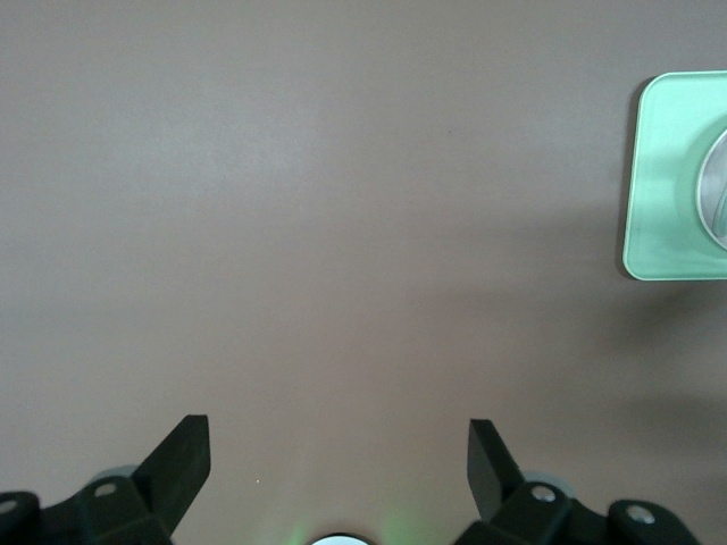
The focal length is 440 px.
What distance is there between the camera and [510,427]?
65.8 centimetres

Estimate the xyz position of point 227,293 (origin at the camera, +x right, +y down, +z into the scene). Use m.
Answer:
(-0.198, 0.023, 0.627)

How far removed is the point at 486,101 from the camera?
567 millimetres

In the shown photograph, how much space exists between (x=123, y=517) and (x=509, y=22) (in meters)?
0.63

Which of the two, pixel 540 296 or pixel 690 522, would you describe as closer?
pixel 540 296

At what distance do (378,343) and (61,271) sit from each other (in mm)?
466

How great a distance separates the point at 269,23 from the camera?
0.55 meters

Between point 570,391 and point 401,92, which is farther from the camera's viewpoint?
point 570,391

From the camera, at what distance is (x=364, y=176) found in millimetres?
589

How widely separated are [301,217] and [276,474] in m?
0.40

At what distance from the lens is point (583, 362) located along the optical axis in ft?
2.08

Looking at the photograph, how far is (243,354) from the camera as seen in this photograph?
0.65 metres

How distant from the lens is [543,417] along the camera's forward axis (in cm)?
65.4

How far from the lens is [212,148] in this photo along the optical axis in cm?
58.6

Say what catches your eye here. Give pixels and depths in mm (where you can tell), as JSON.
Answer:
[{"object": "plate", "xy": [718, 187]}, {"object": "tray", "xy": [670, 170], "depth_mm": 576}]

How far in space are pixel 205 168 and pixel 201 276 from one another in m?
0.15

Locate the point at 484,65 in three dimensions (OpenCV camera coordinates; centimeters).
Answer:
(15.0, -27.1, 55.8)
